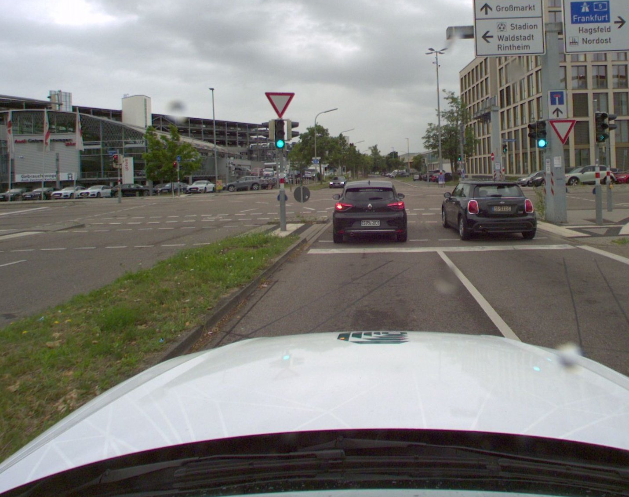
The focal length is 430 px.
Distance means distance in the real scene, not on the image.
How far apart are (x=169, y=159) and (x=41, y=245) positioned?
110 feet

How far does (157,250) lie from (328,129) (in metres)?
45.9

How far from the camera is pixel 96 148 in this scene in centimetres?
6141

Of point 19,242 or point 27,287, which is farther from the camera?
point 19,242

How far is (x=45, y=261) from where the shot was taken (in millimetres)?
9311

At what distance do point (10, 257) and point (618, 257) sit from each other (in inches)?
470

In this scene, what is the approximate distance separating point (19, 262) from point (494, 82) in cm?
7446

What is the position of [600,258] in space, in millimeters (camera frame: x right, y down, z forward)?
(4940, 193, 6978)

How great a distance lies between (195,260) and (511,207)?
6.61 metres

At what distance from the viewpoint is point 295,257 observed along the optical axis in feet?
27.5

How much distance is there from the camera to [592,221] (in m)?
11.8

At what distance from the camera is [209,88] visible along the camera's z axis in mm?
40820

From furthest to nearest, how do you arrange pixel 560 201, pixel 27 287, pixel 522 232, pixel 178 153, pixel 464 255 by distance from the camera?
pixel 178 153
pixel 560 201
pixel 522 232
pixel 464 255
pixel 27 287

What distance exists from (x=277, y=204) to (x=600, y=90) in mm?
47862

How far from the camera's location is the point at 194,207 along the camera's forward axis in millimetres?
23943

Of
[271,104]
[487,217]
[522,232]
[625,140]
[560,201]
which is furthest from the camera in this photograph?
[625,140]

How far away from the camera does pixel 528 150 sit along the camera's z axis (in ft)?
182

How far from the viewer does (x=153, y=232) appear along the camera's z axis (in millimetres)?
14053

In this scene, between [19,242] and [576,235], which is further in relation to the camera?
[19,242]

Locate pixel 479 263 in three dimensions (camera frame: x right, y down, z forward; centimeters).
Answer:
(283, 26, 714)

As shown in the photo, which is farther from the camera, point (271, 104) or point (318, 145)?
point (318, 145)

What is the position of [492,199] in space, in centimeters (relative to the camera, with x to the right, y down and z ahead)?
(394, -103, 896)

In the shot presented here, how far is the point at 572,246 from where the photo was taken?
825cm
